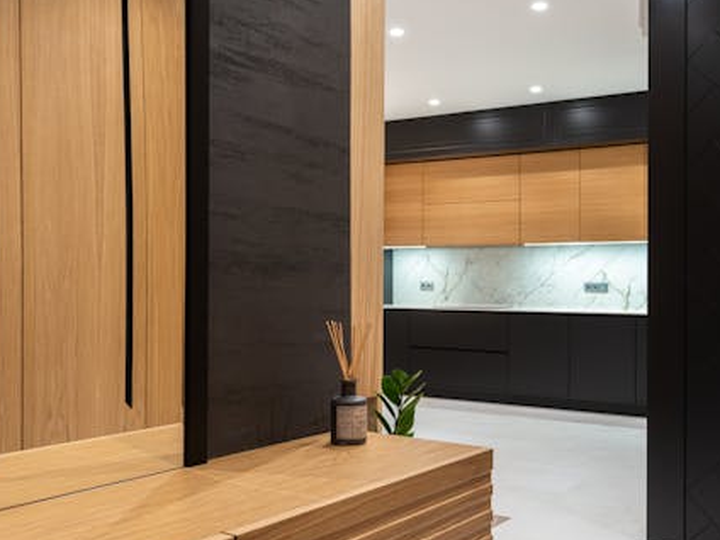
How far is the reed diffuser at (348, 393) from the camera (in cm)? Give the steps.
Opposite edges: (341, 322), (347, 446)
Real size ≈ 24.5 cm
Size in pixels = √((347 - 341)² + (446 - 322)²) = 124 px
Focal length ≈ 810 px
Distance = focal length × real size / size in pixels = 810 × 24.5 / 124 = 160.0 cm
